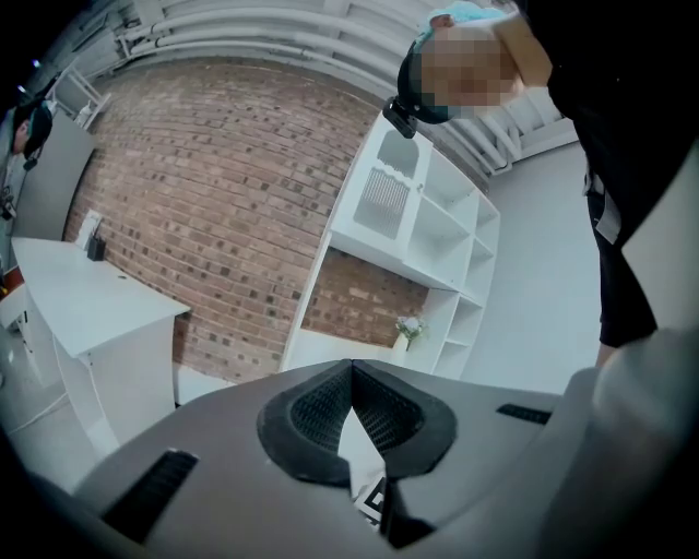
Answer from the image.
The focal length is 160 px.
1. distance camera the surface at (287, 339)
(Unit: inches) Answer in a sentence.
The surface at (287, 339) lies at roughly 31.4 in from the camera.
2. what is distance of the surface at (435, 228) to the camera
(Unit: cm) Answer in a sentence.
The distance from the camera to the surface at (435, 228) is 85.7 cm.
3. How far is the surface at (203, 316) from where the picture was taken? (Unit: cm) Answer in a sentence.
The surface at (203, 316) sits 66.1 cm from the camera.
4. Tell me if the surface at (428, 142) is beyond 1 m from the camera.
No
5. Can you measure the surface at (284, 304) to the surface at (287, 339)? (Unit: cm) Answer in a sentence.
Between the surface at (284, 304) and the surface at (287, 339), the distance is 18.7 cm.
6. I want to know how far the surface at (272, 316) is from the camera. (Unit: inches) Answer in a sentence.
Measured from the camera, the surface at (272, 316) is 30.5 in away.
